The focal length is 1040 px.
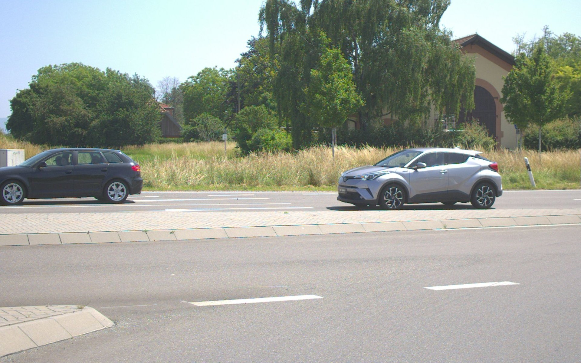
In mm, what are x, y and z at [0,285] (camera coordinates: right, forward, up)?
(-3291, 11829, -1218)

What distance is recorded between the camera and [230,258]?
1498 centimetres

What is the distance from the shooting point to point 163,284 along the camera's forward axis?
12.2 m

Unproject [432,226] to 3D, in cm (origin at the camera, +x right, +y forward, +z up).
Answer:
(286, 2062, -95)

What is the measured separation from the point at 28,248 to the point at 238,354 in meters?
8.80

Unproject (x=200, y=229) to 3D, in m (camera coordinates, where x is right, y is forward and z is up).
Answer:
(-1.54, 18.10, -0.89)

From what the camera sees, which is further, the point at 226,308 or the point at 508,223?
the point at 508,223

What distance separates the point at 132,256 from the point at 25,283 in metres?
3.19

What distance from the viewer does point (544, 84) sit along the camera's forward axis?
44093 millimetres

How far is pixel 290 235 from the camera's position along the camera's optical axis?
1880cm

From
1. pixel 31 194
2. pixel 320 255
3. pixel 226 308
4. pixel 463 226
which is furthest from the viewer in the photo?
pixel 31 194

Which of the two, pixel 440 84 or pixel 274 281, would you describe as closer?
pixel 274 281

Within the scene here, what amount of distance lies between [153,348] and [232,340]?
2.22ft

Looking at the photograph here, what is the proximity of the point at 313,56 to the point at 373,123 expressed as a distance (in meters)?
6.85

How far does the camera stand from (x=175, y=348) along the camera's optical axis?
8.22 m

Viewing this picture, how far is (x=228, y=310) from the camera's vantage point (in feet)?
33.8

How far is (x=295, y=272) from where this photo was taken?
13.6 metres

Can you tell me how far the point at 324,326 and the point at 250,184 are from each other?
25781 millimetres

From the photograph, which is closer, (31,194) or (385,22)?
(31,194)

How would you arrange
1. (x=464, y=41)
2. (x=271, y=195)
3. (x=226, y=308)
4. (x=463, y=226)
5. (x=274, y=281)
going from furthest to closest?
(x=464, y=41) → (x=271, y=195) → (x=463, y=226) → (x=274, y=281) → (x=226, y=308)

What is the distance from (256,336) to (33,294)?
324 centimetres

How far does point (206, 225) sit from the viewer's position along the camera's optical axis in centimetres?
1876

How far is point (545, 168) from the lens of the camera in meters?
41.3
